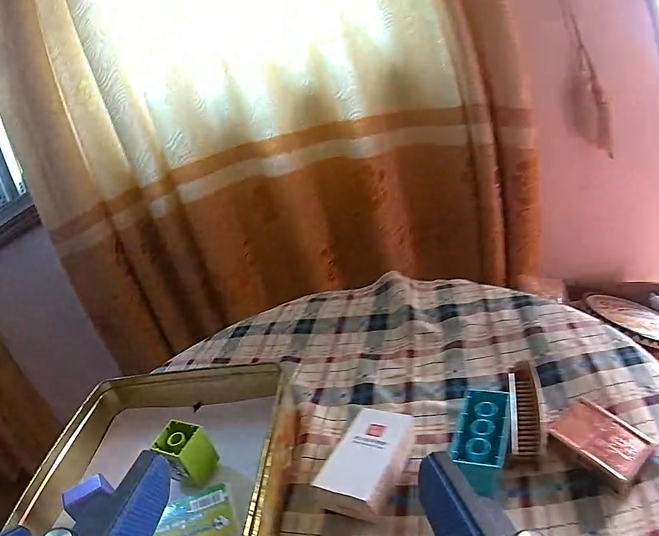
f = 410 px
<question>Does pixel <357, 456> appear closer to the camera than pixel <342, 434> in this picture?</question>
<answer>yes</answer>
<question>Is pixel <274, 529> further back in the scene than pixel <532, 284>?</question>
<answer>no</answer>
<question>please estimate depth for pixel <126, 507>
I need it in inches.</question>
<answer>3 inches</answer>
